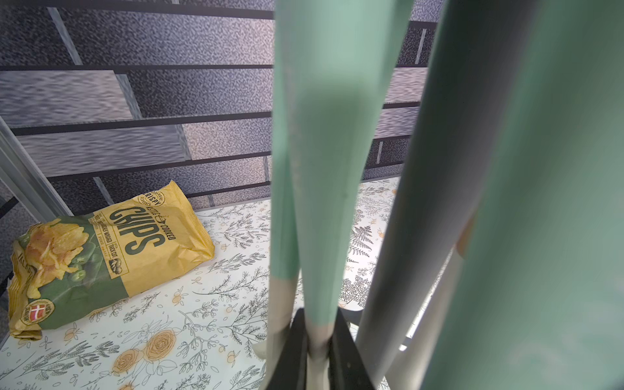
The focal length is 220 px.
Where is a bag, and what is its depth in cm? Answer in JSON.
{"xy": [87, 260], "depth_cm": 31.9}
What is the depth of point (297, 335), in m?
0.077
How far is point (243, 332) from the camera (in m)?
0.329
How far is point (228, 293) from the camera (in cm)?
37.6
